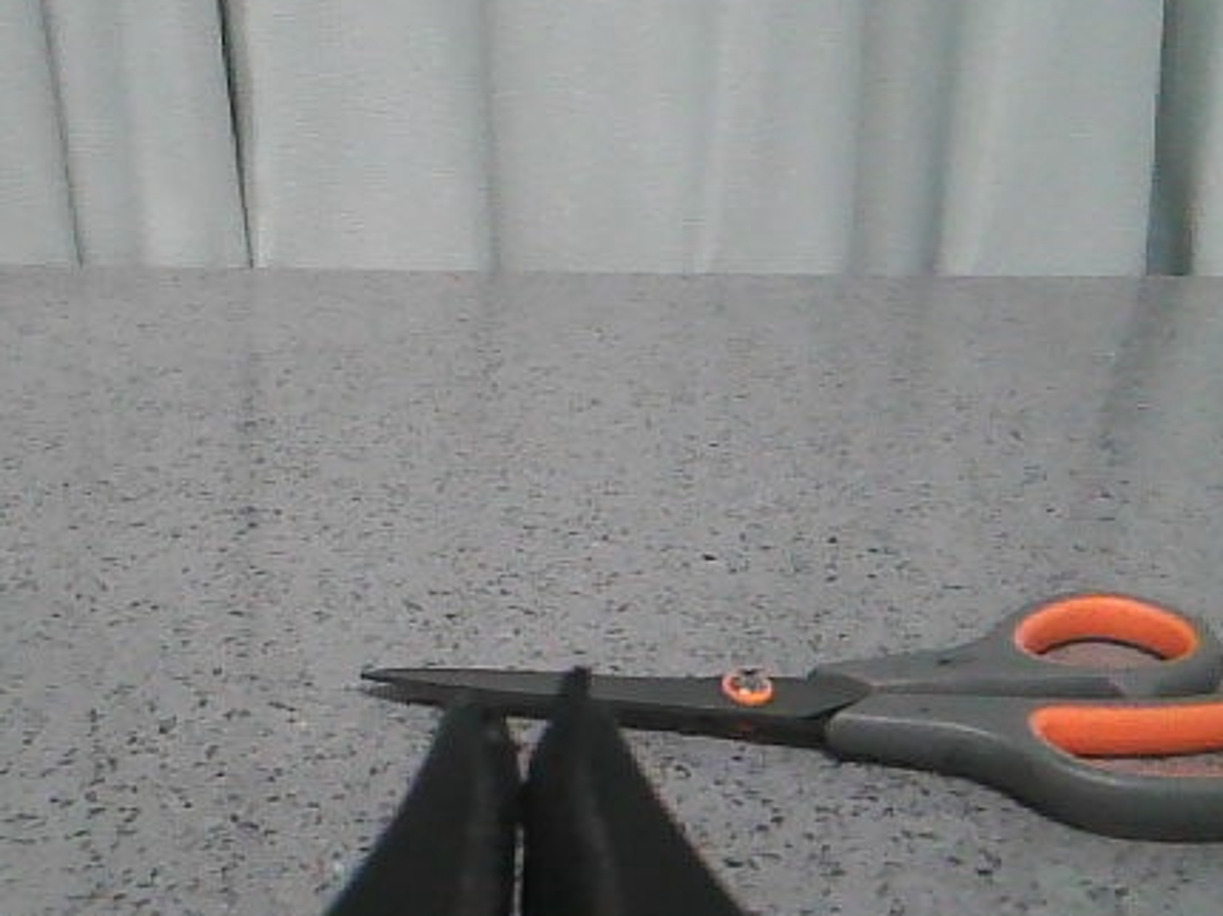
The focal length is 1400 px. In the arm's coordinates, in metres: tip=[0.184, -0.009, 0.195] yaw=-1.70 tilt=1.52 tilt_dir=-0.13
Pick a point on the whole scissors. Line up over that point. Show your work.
Whole scissors: at (951, 718)
Going straight down, the gripper lands: below the image
Offset right in the image ≈ 0.091 m
Offset up in the image ≈ 0.138 m
Image right, in the arm's axes = (cos(yaw), sin(yaw)) = (cos(-1.70), sin(-1.70)) = (-0.129, -0.992)
Image up, in the arm's axes = (-sin(yaw), cos(yaw)) = (0.992, -0.129)
Move = offset right · image right + offset up · image up = 0.091 · (-0.129, -0.992) + 0.138 · (0.992, -0.129) = (0.125, -0.108) m
New position = tip + move = (0.184, -0.009) + (0.125, -0.108) = (0.309, -0.117) m
Distance to move = √(0.125² + (-0.108)²) = 0.165 m
Lined up before moving (within 0.02 m)? 0.165 ≥ 0.02, so no
